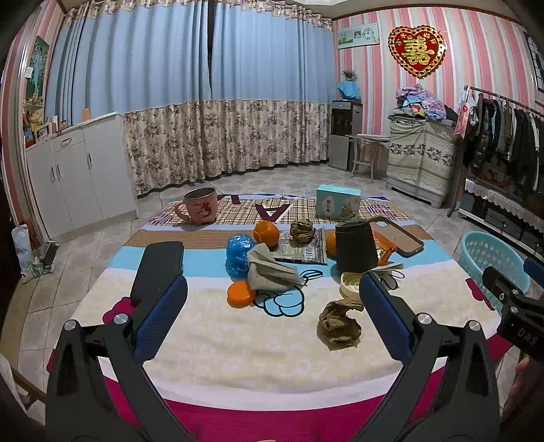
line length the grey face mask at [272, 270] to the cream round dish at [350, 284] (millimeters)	121
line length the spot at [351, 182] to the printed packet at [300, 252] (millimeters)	2269
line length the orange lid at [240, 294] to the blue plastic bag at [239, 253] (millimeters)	73
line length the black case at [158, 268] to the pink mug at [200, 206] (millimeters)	184
